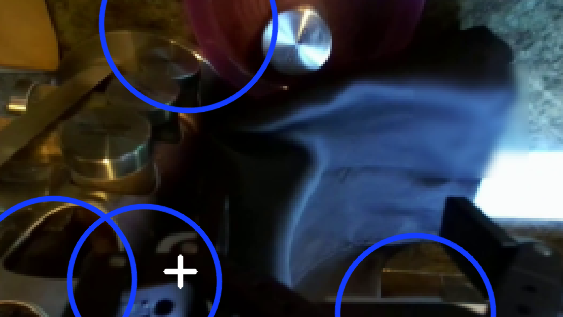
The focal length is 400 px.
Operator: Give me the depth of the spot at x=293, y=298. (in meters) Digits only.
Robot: 0.09
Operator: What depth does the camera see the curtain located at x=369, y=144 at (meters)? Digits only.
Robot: 0.34
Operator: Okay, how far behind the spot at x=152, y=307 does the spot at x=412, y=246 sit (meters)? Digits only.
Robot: 0.35
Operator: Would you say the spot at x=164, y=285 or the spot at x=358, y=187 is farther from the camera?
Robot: spot at x=358, y=187
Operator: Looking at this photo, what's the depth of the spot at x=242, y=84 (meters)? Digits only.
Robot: 0.35
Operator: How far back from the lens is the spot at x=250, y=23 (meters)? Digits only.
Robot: 0.34
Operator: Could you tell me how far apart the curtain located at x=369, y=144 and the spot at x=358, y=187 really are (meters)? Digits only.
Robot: 0.05
